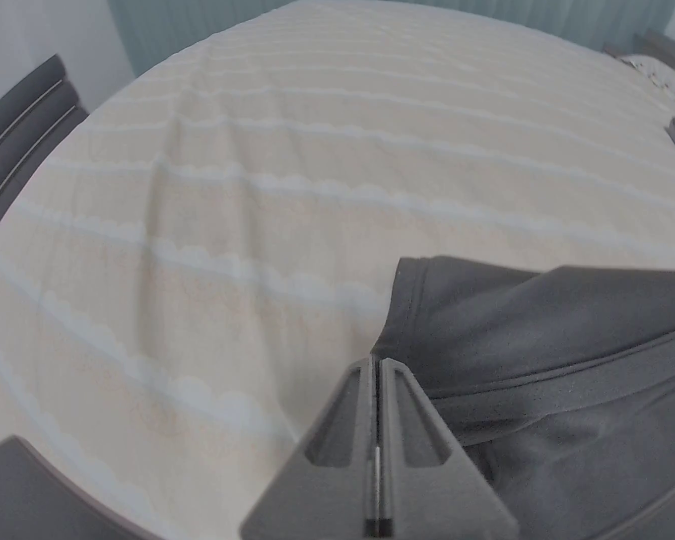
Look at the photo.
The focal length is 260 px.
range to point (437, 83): 26.9 cm.
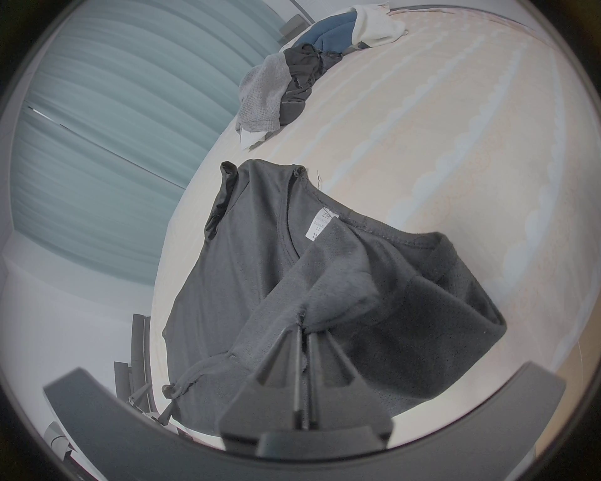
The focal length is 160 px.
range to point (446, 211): 8.3 cm.
